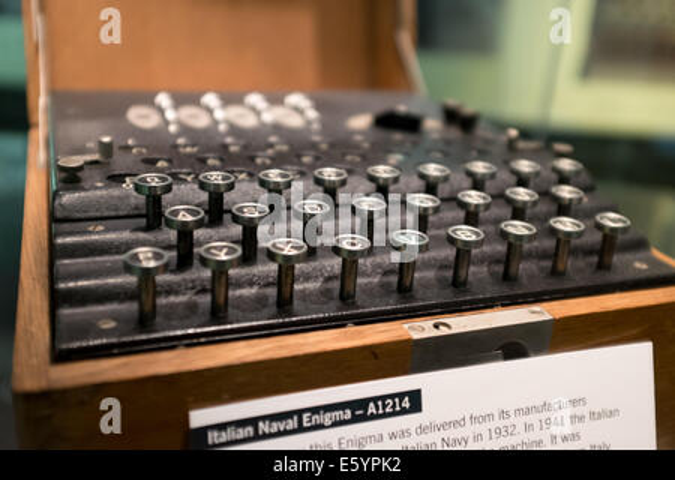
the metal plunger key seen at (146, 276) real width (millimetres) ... 12
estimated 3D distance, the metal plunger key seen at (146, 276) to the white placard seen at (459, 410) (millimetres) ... 110
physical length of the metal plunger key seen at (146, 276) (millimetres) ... 23
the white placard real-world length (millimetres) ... 152
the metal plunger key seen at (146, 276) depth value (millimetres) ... 311
